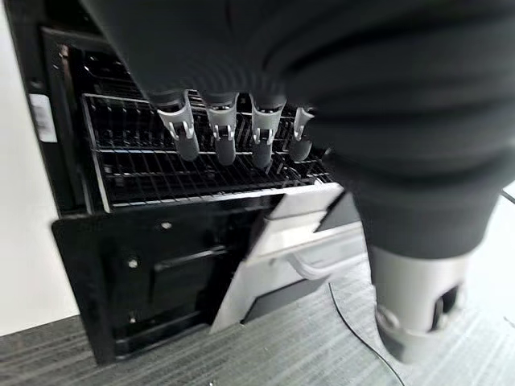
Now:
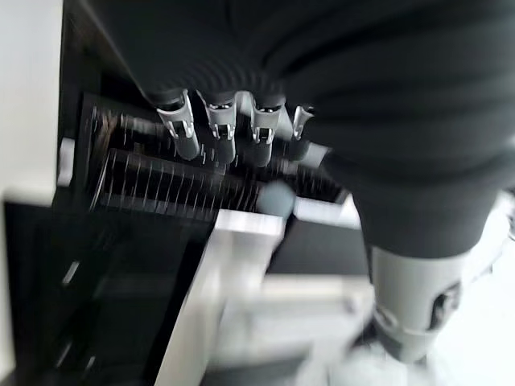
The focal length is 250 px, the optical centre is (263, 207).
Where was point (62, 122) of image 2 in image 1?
[26, 73]
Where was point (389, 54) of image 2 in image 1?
on the gripper
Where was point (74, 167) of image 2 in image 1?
[57, 127]
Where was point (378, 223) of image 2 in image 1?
on the gripper
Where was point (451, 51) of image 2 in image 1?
on the gripper
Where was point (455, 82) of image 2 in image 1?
on the gripper
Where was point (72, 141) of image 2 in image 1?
[46, 95]
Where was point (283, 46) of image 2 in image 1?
on the gripper
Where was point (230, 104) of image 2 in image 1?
on the gripper
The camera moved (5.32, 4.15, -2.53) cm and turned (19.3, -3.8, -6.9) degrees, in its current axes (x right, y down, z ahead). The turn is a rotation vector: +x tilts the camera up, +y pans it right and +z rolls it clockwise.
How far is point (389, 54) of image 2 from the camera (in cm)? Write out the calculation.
Same point in image 1: it moves with the camera, so can't triangulate
Depth ≈ 4.3 cm
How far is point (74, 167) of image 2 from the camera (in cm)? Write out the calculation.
Same point in image 1: (57, 127)
Lens distortion: small
With the camera's turn undone = (57, 127) rotated by (-19.3, 3.8, 6.9) degrees = (99, 195)
Shift in y = 195 - 167 = 28 px
Pixels from centre = 195 - 207 = -12 px
Depth = (focal length · move down - pixels from centre · move ahead) / shift = (250 · 4.15 - (-12) · (-2.53)) / 28 = (1037.5 - 30.36) / 28 = 1007.14 / 28 = 36.0 cm
